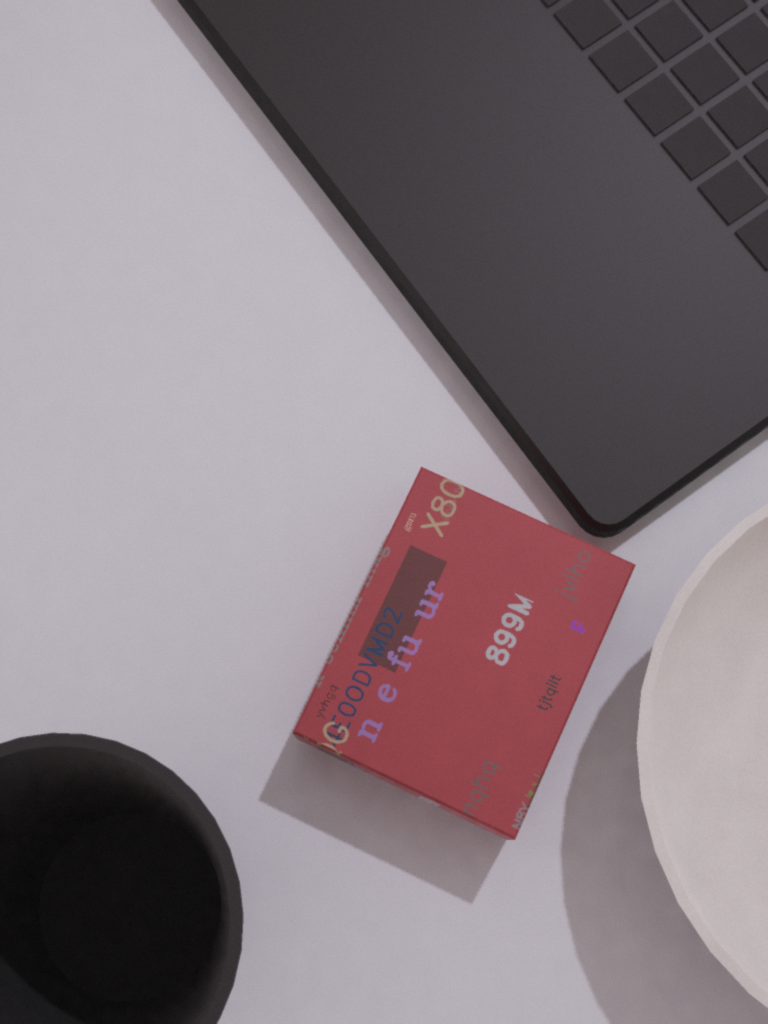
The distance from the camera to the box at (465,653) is 15.8 inches.
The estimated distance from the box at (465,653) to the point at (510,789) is 1.6 inches.
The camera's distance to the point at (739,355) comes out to 17.2 inches.
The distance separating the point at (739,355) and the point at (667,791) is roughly 5.4 inches.
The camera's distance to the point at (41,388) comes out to 17.5 inches.
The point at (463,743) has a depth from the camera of 15.5 inches.
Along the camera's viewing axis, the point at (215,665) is 16.8 inches out.
